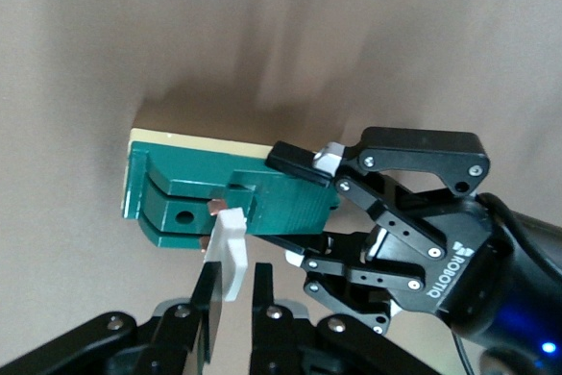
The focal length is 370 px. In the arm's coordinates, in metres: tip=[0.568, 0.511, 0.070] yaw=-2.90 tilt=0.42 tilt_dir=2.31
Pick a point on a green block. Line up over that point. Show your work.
Green block: at (245, 198)
Going straight down, the gripper lands at: (222, 200)
Error right in the image ≈ 0.008 m
Error up in the image ≈ 0.024 m
Image right, in the arm's axes = (cos(yaw), sin(yaw)) = (cos(-2.90), sin(-2.90)) = (-0.971, -0.239)
Image up, in the arm's axes = (-sin(yaw), cos(yaw)) = (0.239, -0.971)
Move = error right × image right + error up × image up = 0.008 × (-0.971, -0.239) + 0.024 × (0.239, -0.971) = (-0.002, -0.025) m
Target = tip + move = (0.568, 0.511) + (-0.002, -0.025) = (0.566, 0.486) m
Distance to move = √((-0.002)² + (-0.025)²) = 0.025 m
Lined up to begin with (within 0.02 m)? 0.025 ≥ 0.02, so no
